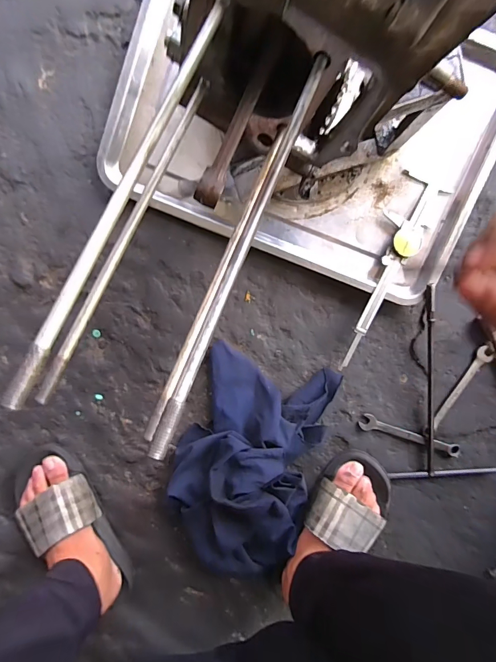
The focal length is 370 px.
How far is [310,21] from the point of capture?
15.8cm

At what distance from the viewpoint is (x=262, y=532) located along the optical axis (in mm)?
539

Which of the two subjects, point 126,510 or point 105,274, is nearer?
point 105,274

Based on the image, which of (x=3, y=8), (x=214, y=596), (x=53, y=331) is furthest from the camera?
(x=214, y=596)

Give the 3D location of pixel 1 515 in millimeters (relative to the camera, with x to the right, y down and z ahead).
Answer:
(-397, 297, 593)

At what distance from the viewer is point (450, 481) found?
22.48 inches

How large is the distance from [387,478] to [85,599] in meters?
0.452

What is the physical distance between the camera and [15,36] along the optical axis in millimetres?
495

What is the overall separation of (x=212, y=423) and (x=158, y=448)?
45.7 cm

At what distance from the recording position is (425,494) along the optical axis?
579 mm

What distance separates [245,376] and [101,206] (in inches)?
12.86

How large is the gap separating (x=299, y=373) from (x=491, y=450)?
0.317 metres

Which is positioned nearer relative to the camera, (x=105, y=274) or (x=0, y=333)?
(x=105, y=274)

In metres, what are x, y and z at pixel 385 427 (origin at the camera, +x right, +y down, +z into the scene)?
(0.211, 0.149, 0.566)

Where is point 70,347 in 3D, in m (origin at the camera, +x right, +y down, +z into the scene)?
(-0.079, 0.007, 0.164)

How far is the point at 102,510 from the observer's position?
0.593 m

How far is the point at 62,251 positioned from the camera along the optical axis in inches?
21.28

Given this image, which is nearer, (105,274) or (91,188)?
(105,274)

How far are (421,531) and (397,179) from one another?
21.24 inches

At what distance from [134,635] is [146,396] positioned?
0.410 m

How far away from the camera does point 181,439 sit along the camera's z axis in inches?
22.73

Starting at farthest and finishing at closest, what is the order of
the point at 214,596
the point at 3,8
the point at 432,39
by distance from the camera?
the point at 214,596 > the point at 3,8 > the point at 432,39

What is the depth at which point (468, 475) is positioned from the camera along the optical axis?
56.9cm
